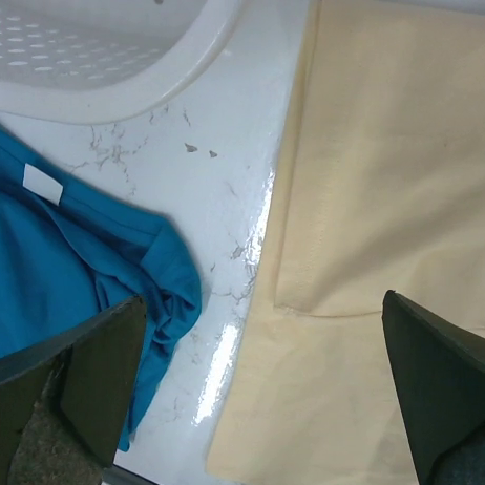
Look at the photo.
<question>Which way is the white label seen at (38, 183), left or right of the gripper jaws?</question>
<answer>left</answer>
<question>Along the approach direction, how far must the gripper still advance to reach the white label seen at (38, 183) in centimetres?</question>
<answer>approximately 11.9 cm</answer>
